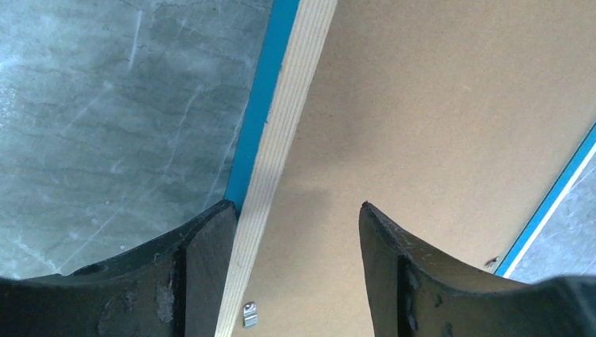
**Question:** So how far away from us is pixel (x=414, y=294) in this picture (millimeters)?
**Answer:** I'd say 71 mm.

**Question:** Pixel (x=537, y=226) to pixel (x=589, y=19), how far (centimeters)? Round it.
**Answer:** Just about 20 cm.

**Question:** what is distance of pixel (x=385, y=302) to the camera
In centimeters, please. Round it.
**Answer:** Depth: 10 cm.

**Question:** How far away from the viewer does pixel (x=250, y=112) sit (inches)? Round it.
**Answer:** The camera is 6 in from pixel (x=250, y=112).

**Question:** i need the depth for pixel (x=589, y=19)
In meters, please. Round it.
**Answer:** Approximately 0.21 m.

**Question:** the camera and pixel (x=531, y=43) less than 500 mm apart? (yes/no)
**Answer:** yes

